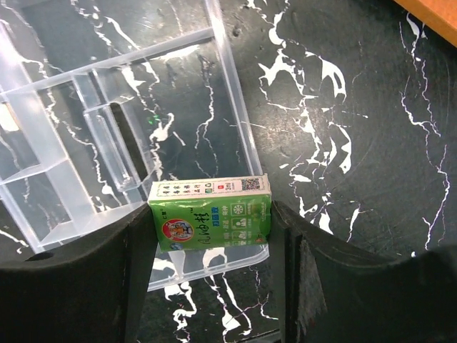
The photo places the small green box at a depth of 13.2 cm.
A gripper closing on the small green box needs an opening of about 3.4 cm.
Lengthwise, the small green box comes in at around 5.4 cm.
